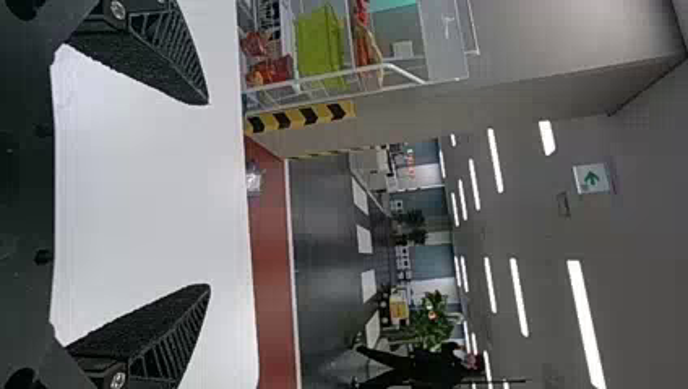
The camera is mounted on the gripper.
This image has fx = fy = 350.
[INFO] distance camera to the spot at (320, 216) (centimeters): 456
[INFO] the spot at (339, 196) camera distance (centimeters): 586
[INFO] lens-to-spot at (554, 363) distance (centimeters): 472
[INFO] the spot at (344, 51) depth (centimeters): 170
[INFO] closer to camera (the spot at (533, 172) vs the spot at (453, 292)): spot at (533, 172)
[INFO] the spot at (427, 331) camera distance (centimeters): 863
